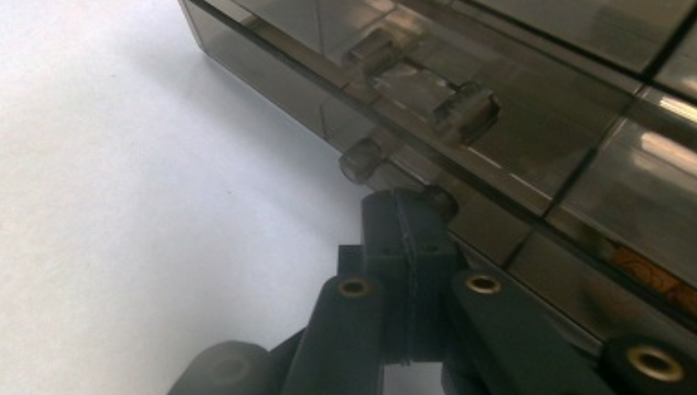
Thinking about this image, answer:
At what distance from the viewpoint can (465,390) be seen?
2.59 inches

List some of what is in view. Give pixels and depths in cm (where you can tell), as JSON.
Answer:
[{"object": "clear latch", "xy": [465, 110]}, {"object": "box", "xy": [557, 90], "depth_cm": 6.7}]

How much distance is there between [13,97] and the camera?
170 millimetres

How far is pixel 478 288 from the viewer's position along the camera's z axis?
0.07m

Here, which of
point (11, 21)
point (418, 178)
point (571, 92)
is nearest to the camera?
point (571, 92)

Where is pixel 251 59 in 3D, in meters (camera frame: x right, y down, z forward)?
(-0.033, -0.047, 0.136)

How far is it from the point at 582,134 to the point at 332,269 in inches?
2.98

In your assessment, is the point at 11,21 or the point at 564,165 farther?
the point at 11,21

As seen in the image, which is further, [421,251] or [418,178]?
[418,178]

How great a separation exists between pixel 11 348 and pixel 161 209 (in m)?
0.06

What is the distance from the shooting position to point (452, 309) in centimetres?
6.7

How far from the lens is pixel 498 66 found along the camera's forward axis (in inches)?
2.84

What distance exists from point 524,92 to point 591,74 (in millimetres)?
12

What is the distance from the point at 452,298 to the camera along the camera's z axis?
0.218 ft

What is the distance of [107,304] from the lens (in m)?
0.12

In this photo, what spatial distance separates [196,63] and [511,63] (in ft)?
0.47

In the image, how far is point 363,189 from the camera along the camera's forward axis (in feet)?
0.43

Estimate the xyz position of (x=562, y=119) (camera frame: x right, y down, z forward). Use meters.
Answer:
(0.038, -0.014, 0.069)
